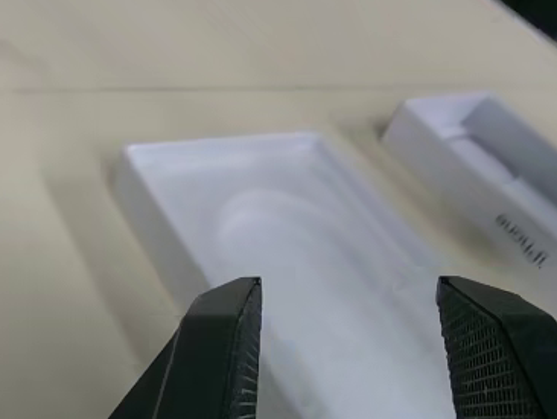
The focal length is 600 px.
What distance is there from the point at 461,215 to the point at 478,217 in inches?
0.48

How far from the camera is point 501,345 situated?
7.2cm

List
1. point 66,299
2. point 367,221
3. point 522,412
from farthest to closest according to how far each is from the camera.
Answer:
point 367,221, point 66,299, point 522,412

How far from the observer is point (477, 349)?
3.20 inches

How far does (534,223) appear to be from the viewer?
0.27 metres

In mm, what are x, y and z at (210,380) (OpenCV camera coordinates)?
(-8, 20, 68)

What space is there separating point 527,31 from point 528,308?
65.8cm

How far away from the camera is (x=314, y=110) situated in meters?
0.34

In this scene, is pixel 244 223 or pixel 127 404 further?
pixel 244 223

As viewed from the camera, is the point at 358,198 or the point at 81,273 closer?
the point at 81,273

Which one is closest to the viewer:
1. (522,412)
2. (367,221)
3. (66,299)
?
(522,412)

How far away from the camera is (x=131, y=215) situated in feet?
0.69

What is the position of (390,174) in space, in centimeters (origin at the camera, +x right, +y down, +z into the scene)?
(5.9, -1.8, 31.4)

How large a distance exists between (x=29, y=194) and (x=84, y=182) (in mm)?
21

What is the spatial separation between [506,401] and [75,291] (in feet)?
0.47

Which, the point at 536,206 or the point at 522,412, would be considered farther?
the point at 536,206

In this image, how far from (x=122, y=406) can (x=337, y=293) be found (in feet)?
0.53

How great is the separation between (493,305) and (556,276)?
0.21m

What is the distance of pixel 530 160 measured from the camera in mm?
342

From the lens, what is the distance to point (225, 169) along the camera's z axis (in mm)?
246

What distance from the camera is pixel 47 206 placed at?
0.21m

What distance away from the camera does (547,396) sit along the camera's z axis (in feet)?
0.21

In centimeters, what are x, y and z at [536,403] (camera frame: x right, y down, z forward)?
(2.8, 2.1, 6.3)
